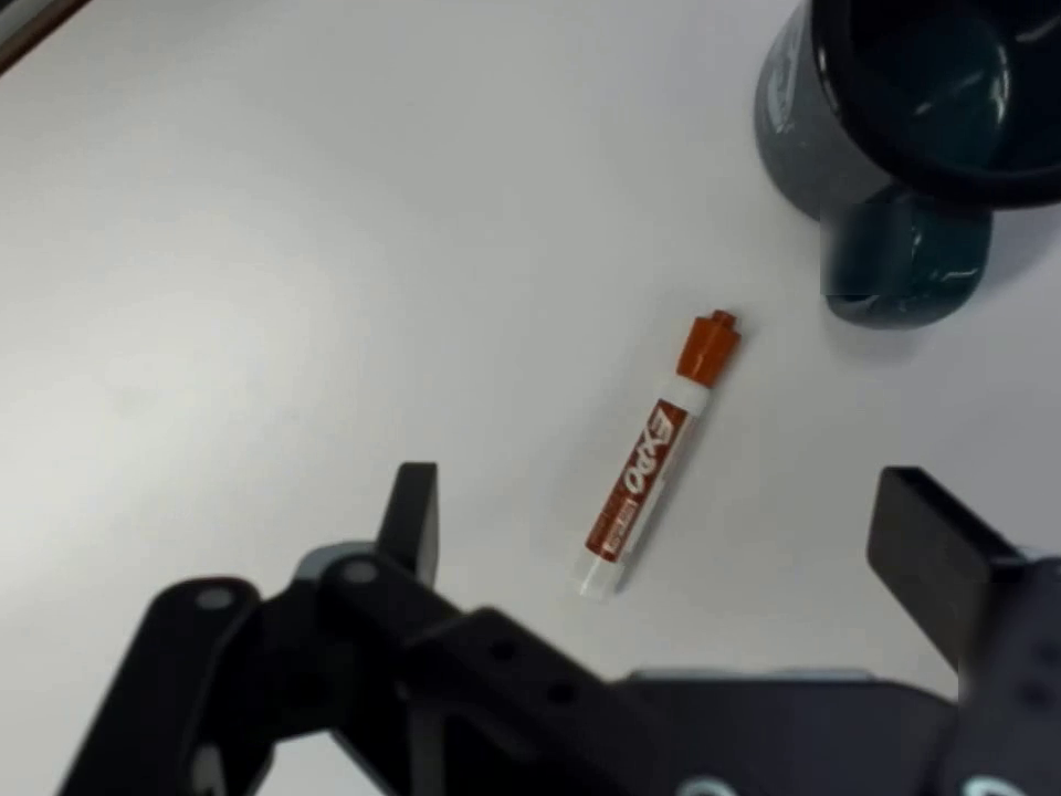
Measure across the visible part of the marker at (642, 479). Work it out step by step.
Real size ≈ 12.5 cm
Edge pixels: (585, 595), (727, 313)
Size in the image = √((727 − 585)² + (595 − 313)²) = 316 px
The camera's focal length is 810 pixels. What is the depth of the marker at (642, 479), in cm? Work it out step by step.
Distance = focal length × real size ÷ size in the image = 810 × 12.5 ÷ 316 = 32.0 cm
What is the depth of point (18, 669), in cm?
35.3
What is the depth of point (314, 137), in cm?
32.4
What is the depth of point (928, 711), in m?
0.090
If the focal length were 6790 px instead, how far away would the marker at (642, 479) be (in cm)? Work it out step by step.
Distance = focal length × real size ÷ size in the image = 6790 × 12.5 ÷ 316 = 268.6 cm
